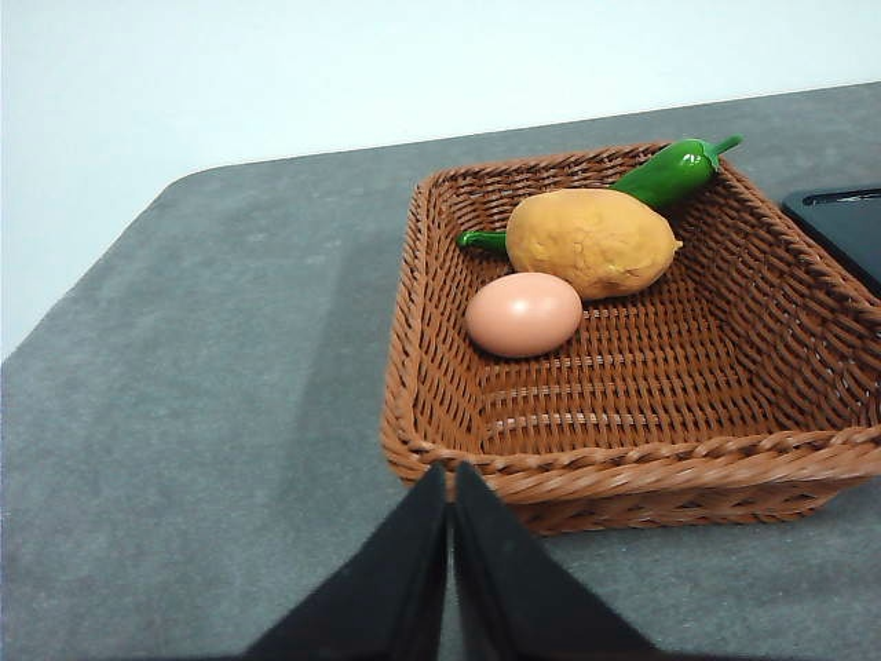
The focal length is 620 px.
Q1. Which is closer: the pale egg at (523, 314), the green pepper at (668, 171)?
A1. The pale egg.

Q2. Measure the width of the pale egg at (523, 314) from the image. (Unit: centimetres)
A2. 5.9cm.

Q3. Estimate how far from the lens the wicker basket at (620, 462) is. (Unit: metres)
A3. 0.195m.

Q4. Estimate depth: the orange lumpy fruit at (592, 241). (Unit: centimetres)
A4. 33.0cm.

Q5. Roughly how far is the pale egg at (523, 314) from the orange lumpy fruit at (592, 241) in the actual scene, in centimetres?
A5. 6.0cm.

